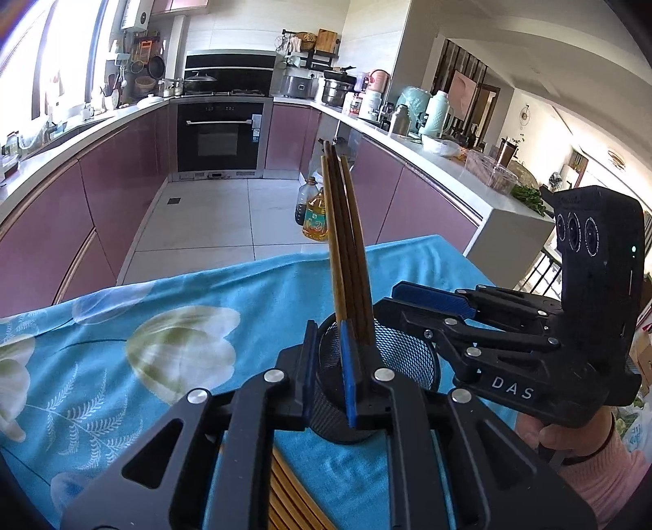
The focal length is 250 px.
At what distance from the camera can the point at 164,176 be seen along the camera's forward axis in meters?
1.797

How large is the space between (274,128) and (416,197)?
5.506 ft

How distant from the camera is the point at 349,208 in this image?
0.161 meters

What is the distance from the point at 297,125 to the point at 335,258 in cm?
224.3

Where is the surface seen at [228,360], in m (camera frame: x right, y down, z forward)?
(-0.098, 0.095, 0.219)

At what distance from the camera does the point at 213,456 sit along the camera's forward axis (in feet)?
0.169

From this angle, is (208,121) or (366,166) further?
(208,121)

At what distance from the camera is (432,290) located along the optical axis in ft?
0.522

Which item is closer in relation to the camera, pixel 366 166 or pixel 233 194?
pixel 366 166

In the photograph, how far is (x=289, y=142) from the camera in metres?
2.108

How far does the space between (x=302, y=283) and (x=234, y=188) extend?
6.627 ft

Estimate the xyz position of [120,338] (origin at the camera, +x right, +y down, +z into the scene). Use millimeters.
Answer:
(-221, 81, 189)

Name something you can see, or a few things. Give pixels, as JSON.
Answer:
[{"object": "blue floral cloth", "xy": [122, 367]}, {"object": "black mesh holder", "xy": [408, 359]}, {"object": "pink sleeve", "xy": [595, 469]}]

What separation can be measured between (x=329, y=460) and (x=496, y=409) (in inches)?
8.08

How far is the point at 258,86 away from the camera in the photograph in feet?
6.401

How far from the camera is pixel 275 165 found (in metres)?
2.229

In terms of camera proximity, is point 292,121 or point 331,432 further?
point 292,121

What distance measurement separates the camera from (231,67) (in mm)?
1729
